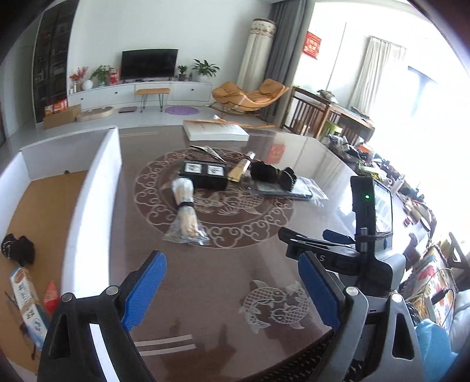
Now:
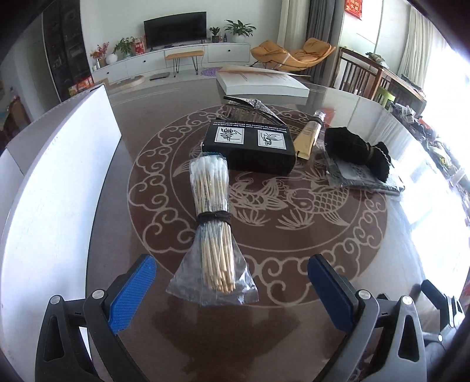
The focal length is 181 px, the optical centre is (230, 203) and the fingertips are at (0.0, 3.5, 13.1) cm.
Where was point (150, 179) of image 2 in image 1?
[147, 190]
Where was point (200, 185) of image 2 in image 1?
[179, 191]
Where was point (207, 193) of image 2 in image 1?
[183, 194]
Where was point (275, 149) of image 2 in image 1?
[217, 175]
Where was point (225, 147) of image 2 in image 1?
[190, 174]
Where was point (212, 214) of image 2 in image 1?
[186, 202]
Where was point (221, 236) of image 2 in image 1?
[190, 211]
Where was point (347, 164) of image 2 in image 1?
[264, 183]
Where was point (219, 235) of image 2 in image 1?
[189, 210]
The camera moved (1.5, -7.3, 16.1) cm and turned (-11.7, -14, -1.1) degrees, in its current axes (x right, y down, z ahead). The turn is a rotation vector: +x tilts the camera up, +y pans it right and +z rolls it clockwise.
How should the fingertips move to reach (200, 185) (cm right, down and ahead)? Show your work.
In image 1: (179, 191)
Lens distortion: small
With the camera's turn undone = (179, 191) rotated by (11.7, 14, 1.1) degrees = (224, 153)
Shift in y = 153 − 185 = -32 px
Pixels from centre = 153 − 203 = -50 px
Depth = (focal length × move down − pixels from centre × move ahead) ÷ shift = (181 × (-7.3) − (-50) × 16.1) ÷ (-32) = (-1321.3 − (-805)) ÷ (-32) = -516.3 ÷ (-32) = 16.1 cm
Right of the camera = (x − centre x) × depth ÷ focal length = (200 − 230) × 16.1 ÷ 181 = -2.7 cm
Down from the camera = (y − centre y) × depth ÷ focal length = (185 − 203) × 16.1 ÷ 181 = -1.6 cm
Offset = (right, down, depth) − fingertips = (-2.7, -1.6, 16.1) − (0.0, 3.5, 13.1) = (-2.7, -5.1, 3.0) cm
Would closing now pinch that exact spot? no
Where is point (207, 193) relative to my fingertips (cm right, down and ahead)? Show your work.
In image 1: (183, 194)
Lens distortion: small
With the camera's turn undone = (183, 194) rotated by (11.7, 14, 1.1) degrees = (228, 156)
Shift in y = 156 − 193 = -37 px
Pixels from centre = 156 − 203 = -47 px
Depth = (focal length × move down − pixels from centre × move ahead) ÷ shift = (181 × (-7.3) − (-47) × 16.1) ÷ (-37) = (-1321.3 − (-756.7)) ÷ (-37) = -564.6 ÷ (-37) = 15.3 cm
Right of the camera = (x − centre x) × depth ÷ focal length = (207 − 230) × 15.3 ÷ 181 = -1.9 cm
Down from the camera = (y − centre y) × depth ÷ focal length = (193 − 203) × 15.3 ÷ 181 = -0.8 cm
Offset = (right, down, depth) − fingertips = (-1.9, -0.8, 15.3) − (0.0, 3.5, 13.1) = (-1.9, -4.3, 2.2) cm
Would closing now pinch that exact spot? no
